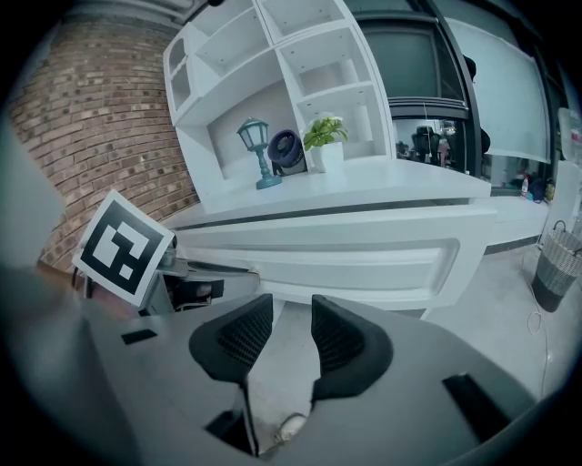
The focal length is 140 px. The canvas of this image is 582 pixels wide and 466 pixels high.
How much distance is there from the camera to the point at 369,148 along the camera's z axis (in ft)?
1.754

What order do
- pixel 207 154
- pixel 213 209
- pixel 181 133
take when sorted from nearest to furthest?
1. pixel 213 209
2. pixel 181 133
3. pixel 207 154

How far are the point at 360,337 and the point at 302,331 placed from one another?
0.816m

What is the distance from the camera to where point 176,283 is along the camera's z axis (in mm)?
97

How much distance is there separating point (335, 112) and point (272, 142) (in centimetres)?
33.6

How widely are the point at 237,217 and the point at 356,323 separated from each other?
18.9cm

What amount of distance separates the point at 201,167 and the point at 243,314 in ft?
3.281

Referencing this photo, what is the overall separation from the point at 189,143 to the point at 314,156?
854 mm

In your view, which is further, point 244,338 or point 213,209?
point 213,209

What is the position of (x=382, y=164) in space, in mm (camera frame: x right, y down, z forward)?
(220, -155, 277)

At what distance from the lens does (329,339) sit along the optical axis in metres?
0.078

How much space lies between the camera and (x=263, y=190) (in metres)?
0.311

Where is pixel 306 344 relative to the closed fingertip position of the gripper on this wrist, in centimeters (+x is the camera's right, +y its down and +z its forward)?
(9.3, 55.9, 49.5)

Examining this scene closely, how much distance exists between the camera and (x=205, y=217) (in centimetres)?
23.2

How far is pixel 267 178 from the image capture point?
349mm

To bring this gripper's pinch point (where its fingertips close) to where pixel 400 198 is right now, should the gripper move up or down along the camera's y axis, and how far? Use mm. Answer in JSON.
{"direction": "up", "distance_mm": 82}

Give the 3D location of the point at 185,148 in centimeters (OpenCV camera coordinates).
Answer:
(-64.6, -49.5, 65.6)

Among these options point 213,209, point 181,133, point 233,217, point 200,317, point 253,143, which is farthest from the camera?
point 181,133

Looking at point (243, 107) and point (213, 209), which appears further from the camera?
point (243, 107)

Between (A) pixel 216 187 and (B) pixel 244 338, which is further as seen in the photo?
(A) pixel 216 187

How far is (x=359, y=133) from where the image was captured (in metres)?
0.550

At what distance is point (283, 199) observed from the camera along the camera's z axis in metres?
0.165

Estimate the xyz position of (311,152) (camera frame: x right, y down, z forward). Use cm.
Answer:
(5.6, -20.7, 34.2)

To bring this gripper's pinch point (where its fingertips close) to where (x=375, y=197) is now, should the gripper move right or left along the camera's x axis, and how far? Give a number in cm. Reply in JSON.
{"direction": "right", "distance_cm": 9.0}

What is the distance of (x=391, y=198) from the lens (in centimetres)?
11.6

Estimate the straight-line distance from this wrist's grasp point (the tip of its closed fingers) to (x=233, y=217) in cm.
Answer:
14.2

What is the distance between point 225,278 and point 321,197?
13.1 centimetres
